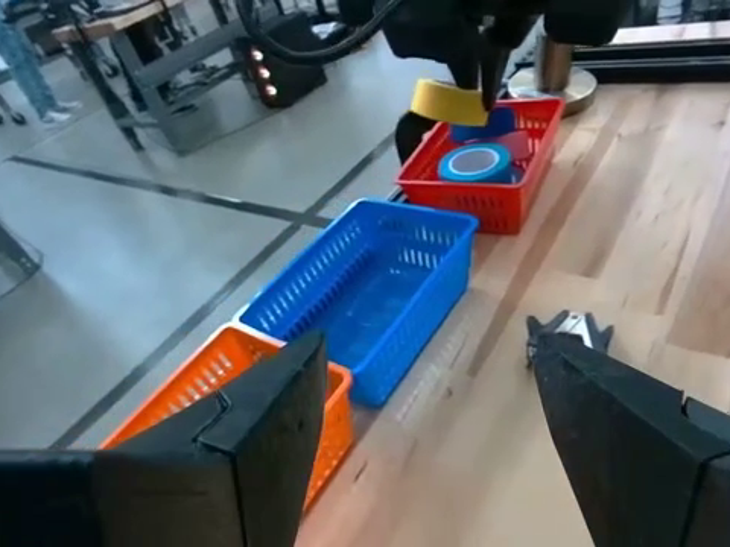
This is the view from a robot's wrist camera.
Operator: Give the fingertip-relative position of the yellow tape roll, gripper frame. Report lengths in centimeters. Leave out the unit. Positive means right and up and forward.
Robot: (3.0, 5.3, 29.2)
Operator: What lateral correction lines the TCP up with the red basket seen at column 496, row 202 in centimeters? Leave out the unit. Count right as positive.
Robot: 7.3
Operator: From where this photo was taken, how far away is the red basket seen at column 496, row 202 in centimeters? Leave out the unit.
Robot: 39.1
